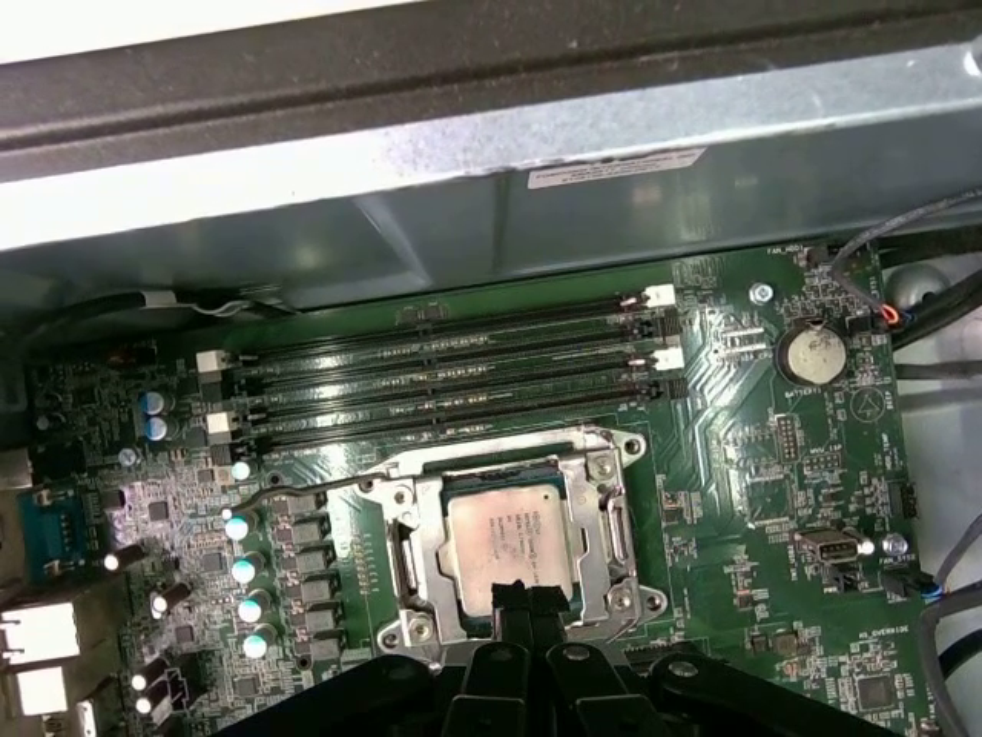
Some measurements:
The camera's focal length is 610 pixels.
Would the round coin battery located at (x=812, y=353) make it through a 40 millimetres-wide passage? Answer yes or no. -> yes
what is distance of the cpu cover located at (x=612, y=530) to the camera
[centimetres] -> 20.7 centimetres
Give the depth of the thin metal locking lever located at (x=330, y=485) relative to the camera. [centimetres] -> 21.1 centimetres
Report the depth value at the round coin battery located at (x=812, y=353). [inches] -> 8.1 inches
